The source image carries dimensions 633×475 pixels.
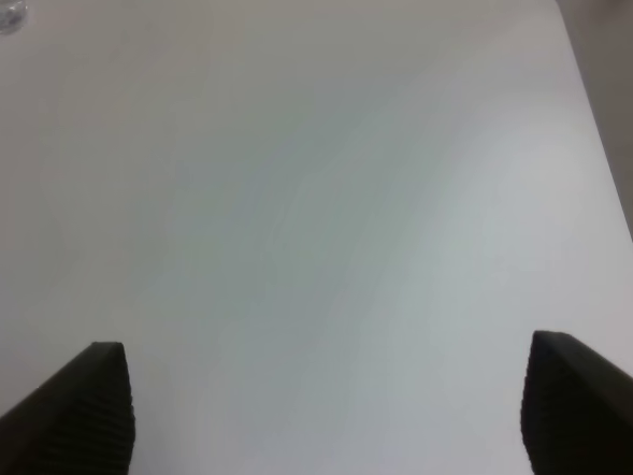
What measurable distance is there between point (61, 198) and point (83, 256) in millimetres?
34

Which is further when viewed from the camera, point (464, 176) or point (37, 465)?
point (464, 176)

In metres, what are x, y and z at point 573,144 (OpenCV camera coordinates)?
(0.161, -0.058, 0.410)

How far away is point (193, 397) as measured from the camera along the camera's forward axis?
0.27 meters

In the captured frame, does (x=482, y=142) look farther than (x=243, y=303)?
Yes

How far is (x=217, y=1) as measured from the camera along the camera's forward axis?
1.338ft

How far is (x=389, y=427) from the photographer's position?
28.3cm

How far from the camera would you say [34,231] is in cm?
29.7

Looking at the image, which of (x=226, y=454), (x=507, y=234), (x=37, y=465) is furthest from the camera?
(x=507, y=234)

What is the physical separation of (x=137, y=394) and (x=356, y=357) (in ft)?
0.32

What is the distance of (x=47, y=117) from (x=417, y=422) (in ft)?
0.77

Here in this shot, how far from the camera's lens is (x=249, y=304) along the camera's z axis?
11.82 inches

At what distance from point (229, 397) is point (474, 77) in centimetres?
26.6

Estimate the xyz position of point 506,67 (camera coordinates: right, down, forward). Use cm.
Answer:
(12.7, -11.4, 43.8)

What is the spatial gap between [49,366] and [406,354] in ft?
0.51

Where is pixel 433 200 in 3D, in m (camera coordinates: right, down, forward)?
(0.065, -0.021, 0.360)

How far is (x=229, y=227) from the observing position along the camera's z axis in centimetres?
32.1

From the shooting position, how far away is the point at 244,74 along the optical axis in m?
0.38

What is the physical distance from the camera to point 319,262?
0.32 meters

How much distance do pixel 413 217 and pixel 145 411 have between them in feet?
0.56

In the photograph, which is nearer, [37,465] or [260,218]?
[37,465]

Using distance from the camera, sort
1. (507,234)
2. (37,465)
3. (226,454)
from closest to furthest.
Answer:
(37,465), (226,454), (507,234)

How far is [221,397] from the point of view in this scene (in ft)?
0.90
